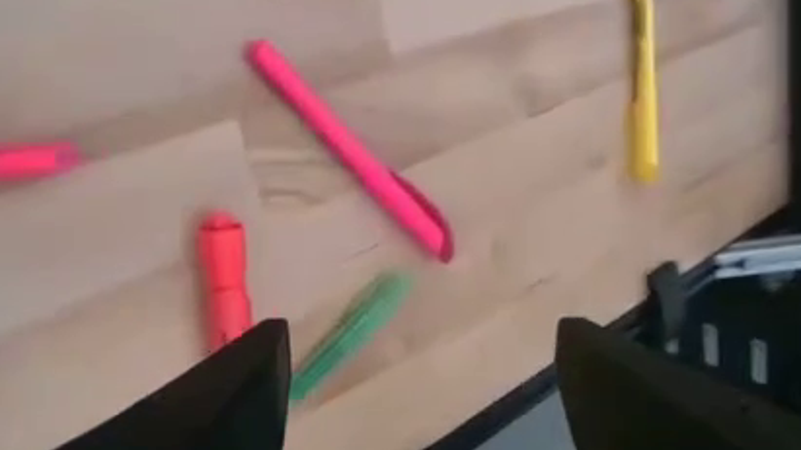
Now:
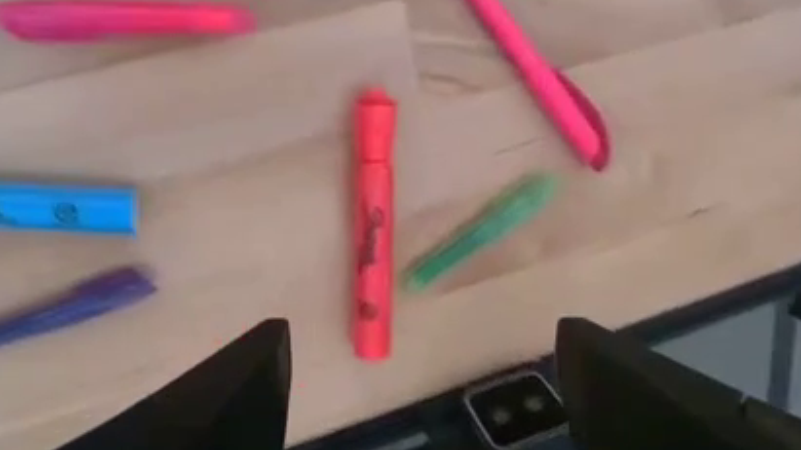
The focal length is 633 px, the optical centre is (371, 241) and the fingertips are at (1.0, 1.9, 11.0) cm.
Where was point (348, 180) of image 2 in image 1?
[199, 312]
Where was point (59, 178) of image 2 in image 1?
out of view
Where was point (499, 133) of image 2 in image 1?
[347, 239]
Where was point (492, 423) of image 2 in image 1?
out of view
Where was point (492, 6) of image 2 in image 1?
[324, 119]
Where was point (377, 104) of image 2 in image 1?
[223, 229]
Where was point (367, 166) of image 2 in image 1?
[219, 294]
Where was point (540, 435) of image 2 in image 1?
out of view
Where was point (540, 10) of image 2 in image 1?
[369, 118]
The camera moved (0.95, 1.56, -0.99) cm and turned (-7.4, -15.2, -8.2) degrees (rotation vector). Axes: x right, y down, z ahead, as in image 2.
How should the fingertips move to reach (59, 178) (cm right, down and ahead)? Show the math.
Match in image 1: out of view, so can't triangulate
Depth: about 24.6 cm
Right of the camera = (x - centre x) * depth / focal length = (59 - 371) * 24.6 / 633 = -12.1 cm
Down from the camera = (y - centre y) * depth / focal length = (178 - 241) * 24.6 / 633 = -2.4 cm
Offset = (right, down, depth) - fingertips = (-12.1, -2.4, 24.6) - (1.0, 1.9, 11.0) = (-13.1, -4.3, 13.6) cm
Between the fingers? no
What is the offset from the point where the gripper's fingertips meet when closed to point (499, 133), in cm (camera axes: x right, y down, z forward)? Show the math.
Match in image 1: (347, 239)
Lens distortion: small
Corrected for the turn = (347, 239) rotated by (7.4, 15.2, 8.2) degrees = (524, 164)
Disparity in y = 164 - 133 = 31 px
Pixels from centre = 164 - 241 = -77 px
Depth = (focal length * move down - pixels from centre * move ahead) / disparity = (633 * 1.56 - (-77) * (-0.99)) / 31 = (987.48 - 76.23) / 31 = 911.25 / 31 = 29.4 cm
Right of the camera = (x - centre x) * depth / focal length = (499 - 371) * 29.4 / 633 = 5.9 cm
Down from the camera = (y - centre y) * depth / focal length = (133 - 241) * 29.4 / 633 = -5.0 cm
Offset = (right, down, depth) - fingertips = (5.9, -5.0, 29.4) - (1.0, 1.9, 11.0) = (4.9, -6.9, 18.4) cm
Between the fingers? no
